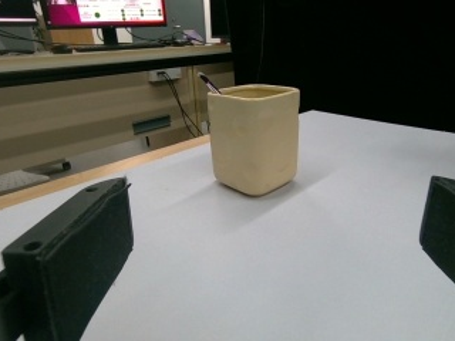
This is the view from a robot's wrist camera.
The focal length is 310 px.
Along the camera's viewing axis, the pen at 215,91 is 13.1in out.
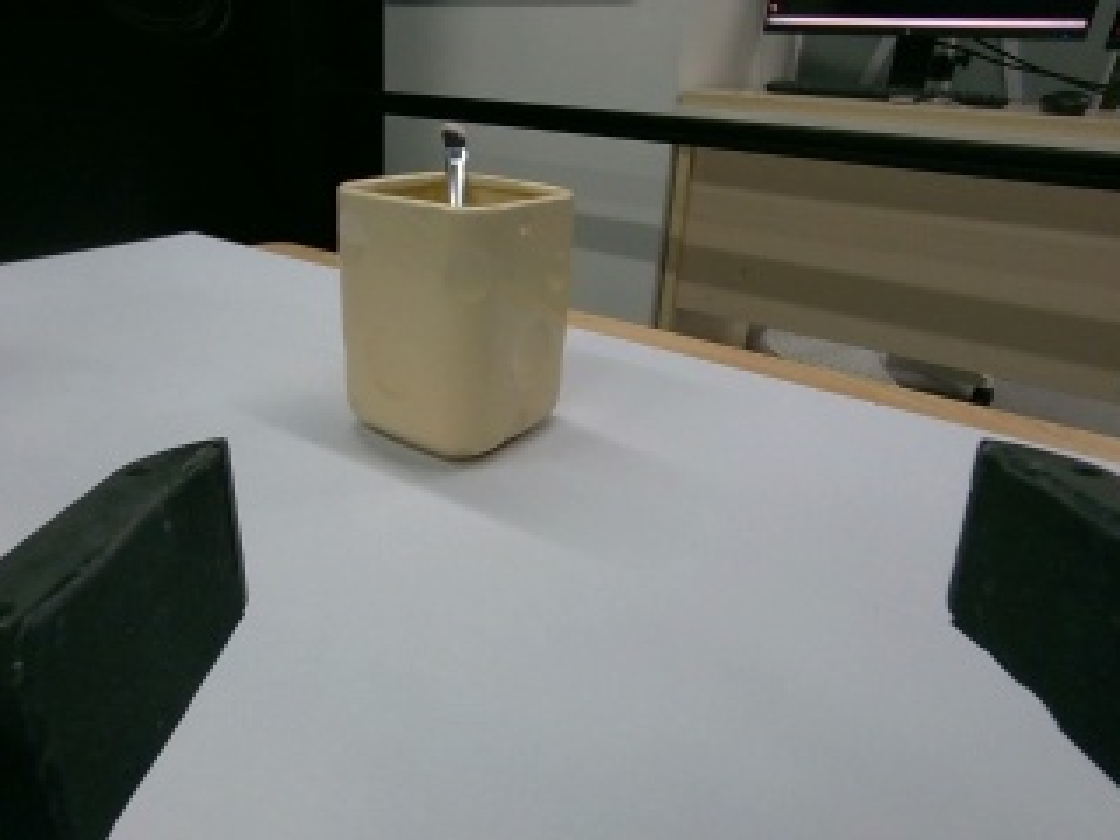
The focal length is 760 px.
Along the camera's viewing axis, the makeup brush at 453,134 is 14.2in out.
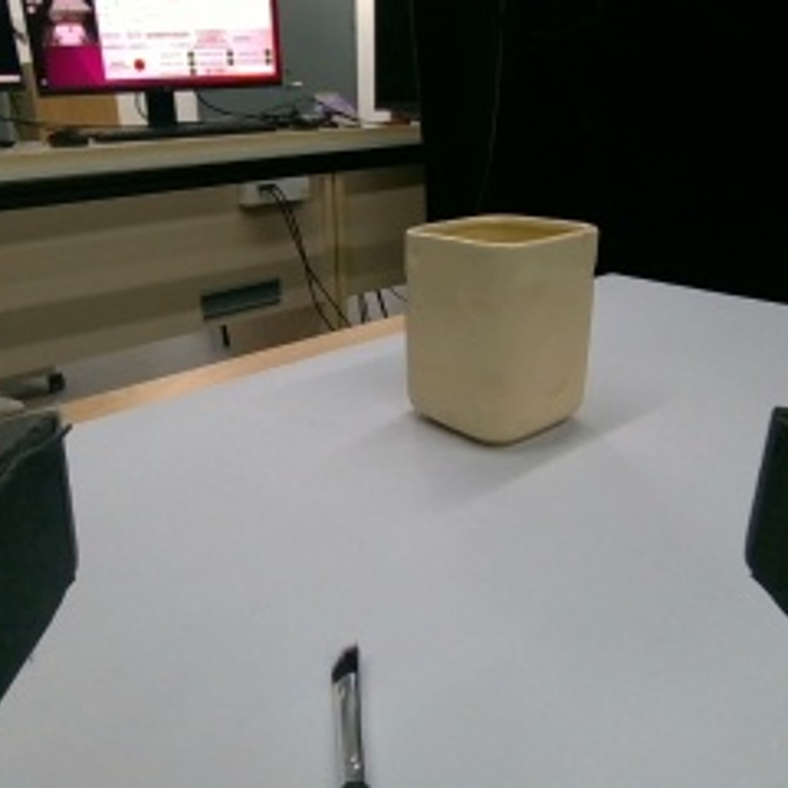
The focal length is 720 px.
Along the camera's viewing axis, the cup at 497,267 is 13.5in out.
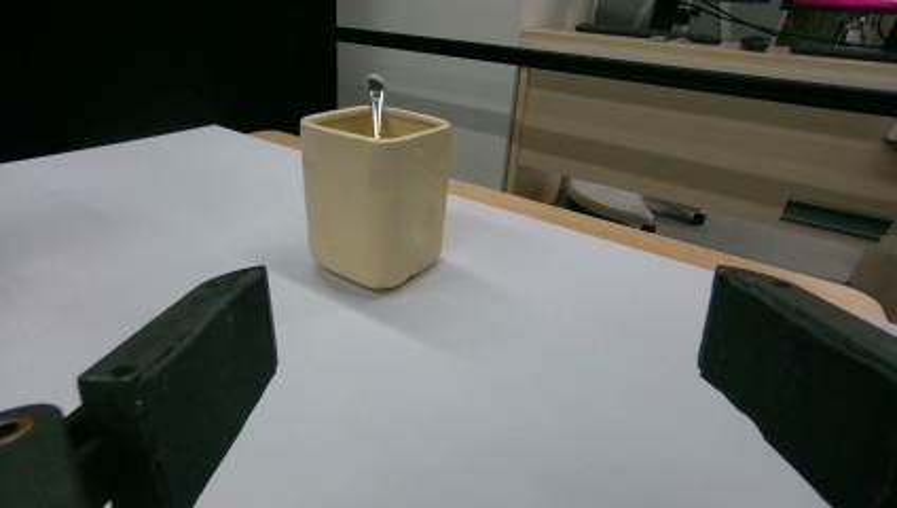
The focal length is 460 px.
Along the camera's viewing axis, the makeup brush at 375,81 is 13.5in out.
